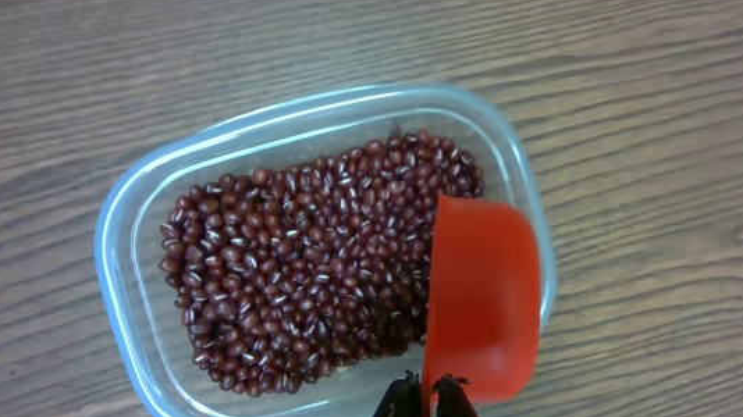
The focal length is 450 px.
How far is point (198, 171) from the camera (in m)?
0.167
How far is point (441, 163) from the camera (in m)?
0.198
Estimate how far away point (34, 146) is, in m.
0.218
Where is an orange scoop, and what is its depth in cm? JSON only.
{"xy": [483, 339], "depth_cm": 11.3}
